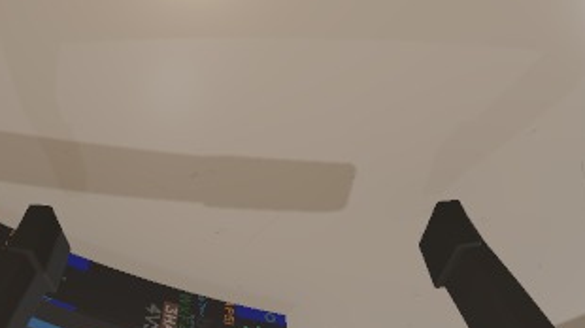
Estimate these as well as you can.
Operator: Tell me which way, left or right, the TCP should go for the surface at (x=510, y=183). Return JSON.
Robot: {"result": "right"}
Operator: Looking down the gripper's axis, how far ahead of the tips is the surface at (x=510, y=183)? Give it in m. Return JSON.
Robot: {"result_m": 0.014}
